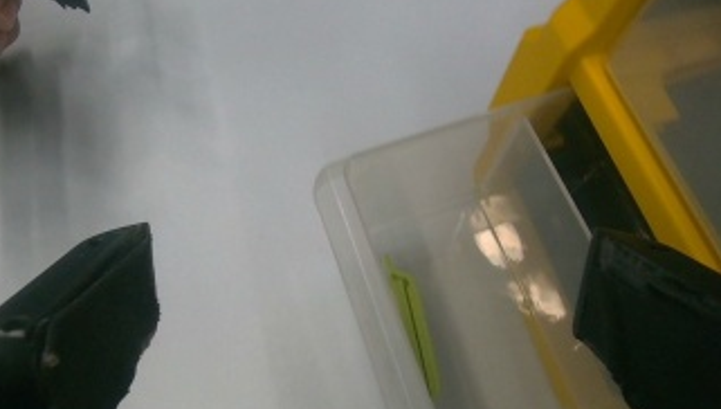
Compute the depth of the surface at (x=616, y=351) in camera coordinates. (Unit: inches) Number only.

3.4

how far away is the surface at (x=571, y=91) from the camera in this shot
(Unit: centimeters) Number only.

17.4

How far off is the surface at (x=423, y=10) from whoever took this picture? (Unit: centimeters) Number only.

32.5

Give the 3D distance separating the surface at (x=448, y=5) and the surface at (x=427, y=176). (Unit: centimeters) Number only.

17.5

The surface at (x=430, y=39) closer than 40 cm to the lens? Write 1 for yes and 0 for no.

1

